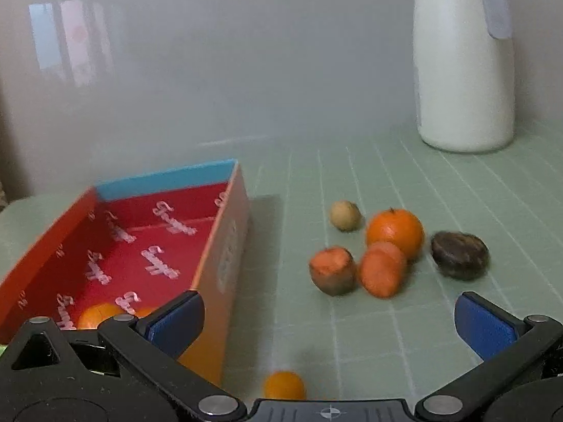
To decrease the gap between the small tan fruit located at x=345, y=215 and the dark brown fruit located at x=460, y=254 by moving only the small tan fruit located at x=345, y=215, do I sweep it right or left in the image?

right

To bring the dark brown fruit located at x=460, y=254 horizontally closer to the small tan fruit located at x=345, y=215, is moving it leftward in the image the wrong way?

no

